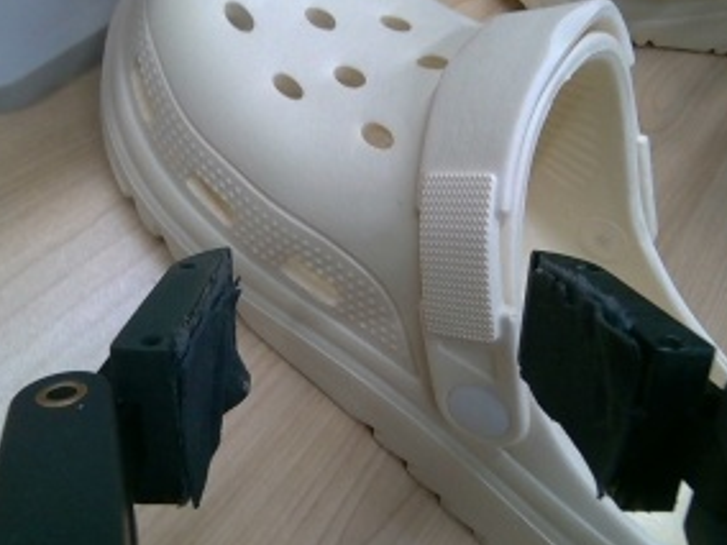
Depth to point x=602, y=354, please.
Answer: Approximately 81 millimeters.
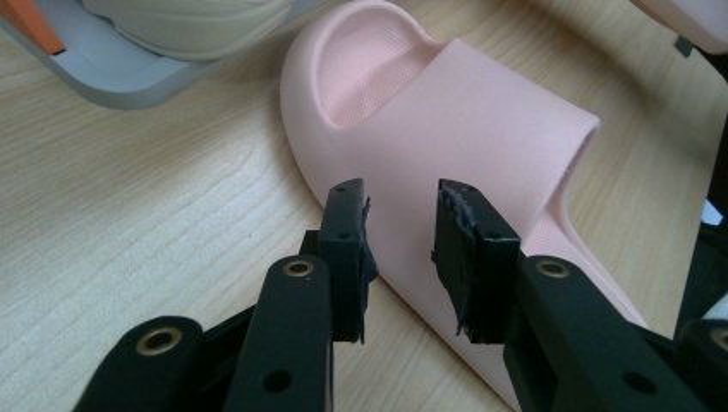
Depth to point x=215, y=230, please.
Answer: Approximately 157 millimeters.
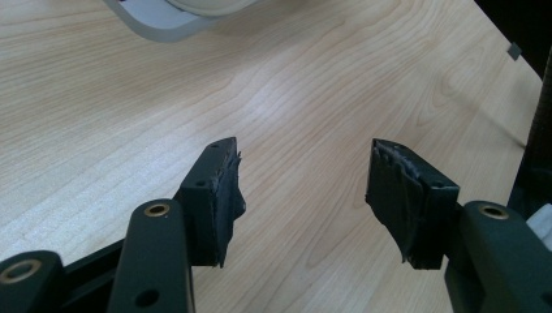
Depth to point x=336, y=60, please.
Answer: Approximately 263 millimeters.
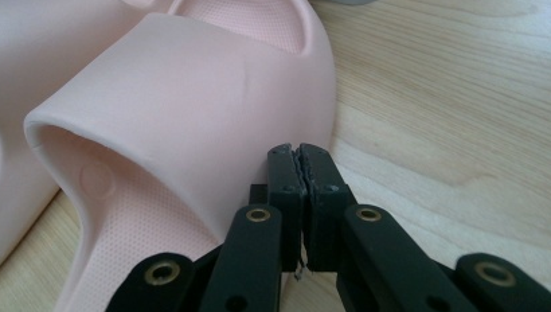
Depth to point x=477, y=214, please.
Answer: Approximately 127 millimeters.
